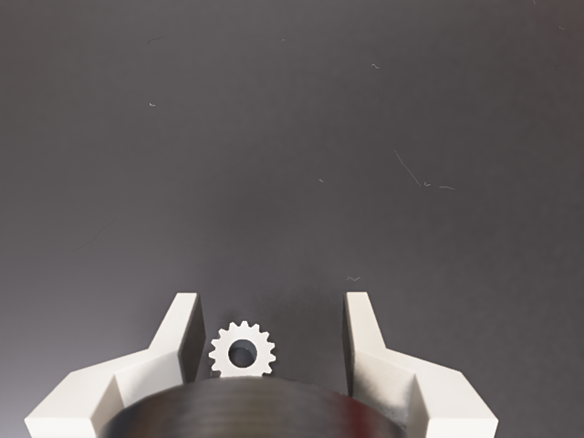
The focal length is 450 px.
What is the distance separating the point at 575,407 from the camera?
237 millimetres

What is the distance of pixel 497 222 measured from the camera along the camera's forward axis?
0.293m

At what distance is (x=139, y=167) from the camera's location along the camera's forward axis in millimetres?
262

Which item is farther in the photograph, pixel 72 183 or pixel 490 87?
pixel 490 87

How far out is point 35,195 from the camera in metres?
0.240

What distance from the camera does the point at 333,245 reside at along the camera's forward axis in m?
0.260

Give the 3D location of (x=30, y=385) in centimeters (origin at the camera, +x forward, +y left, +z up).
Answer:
(19.4, 11.2, -7.1)

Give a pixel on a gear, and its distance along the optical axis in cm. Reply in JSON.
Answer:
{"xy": [241, 340], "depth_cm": 21.1}

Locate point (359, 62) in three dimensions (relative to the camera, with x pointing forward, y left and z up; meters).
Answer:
(0.351, -0.052, 0.121)

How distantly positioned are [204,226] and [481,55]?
29.0 centimetres

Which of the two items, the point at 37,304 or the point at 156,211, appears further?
the point at 156,211

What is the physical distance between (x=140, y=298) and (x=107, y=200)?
61 mm

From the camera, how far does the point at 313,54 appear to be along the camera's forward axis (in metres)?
0.345

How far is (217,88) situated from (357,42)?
12.9 cm

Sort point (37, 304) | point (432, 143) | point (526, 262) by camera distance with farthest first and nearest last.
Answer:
1. point (432, 143)
2. point (526, 262)
3. point (37, 304)

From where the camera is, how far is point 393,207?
283 millimetres

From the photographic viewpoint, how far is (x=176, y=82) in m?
0.302

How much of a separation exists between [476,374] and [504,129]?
19.5 centimetres
